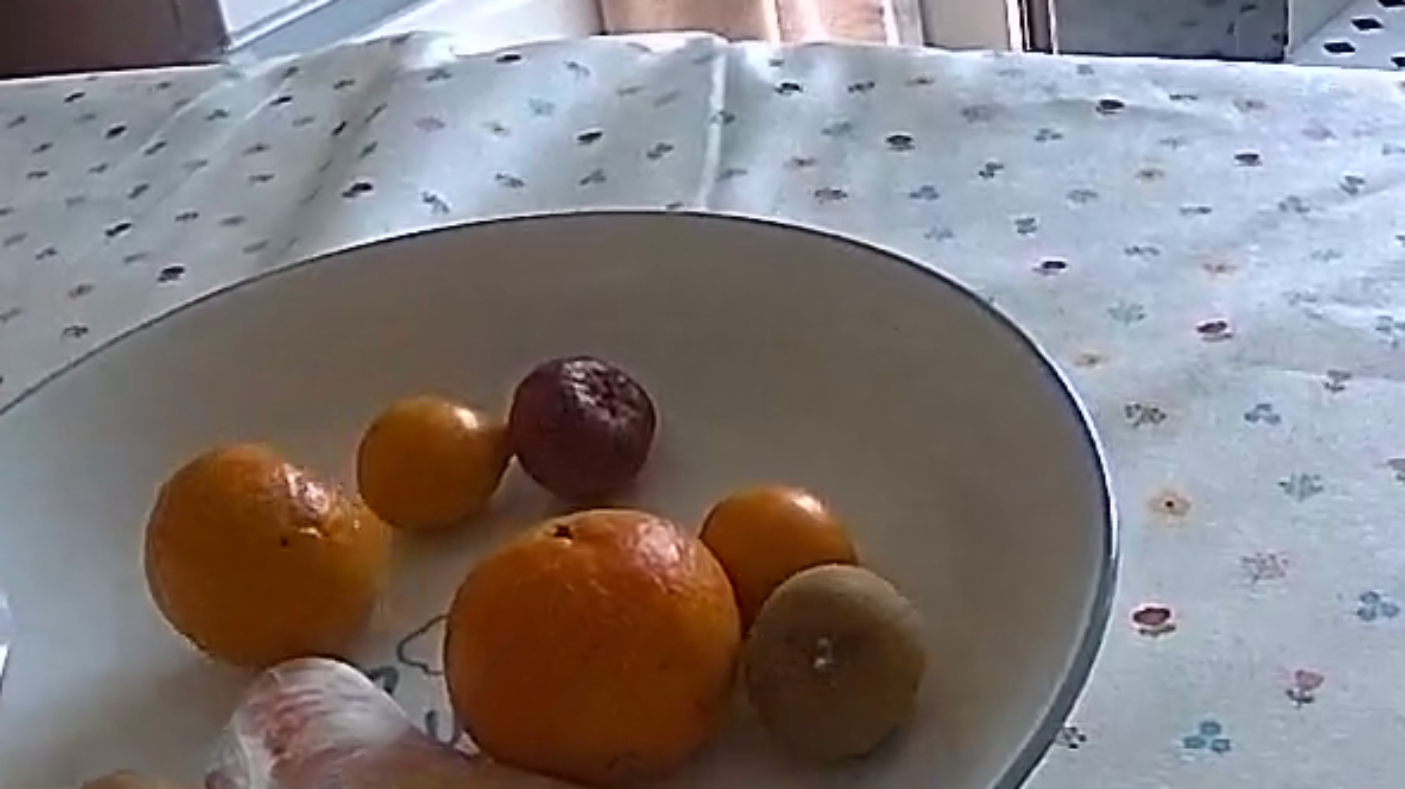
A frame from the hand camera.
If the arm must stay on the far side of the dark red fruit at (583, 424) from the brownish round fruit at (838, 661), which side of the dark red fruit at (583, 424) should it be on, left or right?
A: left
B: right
A

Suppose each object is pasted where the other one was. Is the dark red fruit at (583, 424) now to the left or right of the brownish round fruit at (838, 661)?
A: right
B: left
A

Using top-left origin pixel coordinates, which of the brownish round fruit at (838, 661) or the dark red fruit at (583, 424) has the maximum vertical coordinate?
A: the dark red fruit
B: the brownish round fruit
B

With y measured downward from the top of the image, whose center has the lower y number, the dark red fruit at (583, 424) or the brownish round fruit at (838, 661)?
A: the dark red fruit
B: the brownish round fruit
A

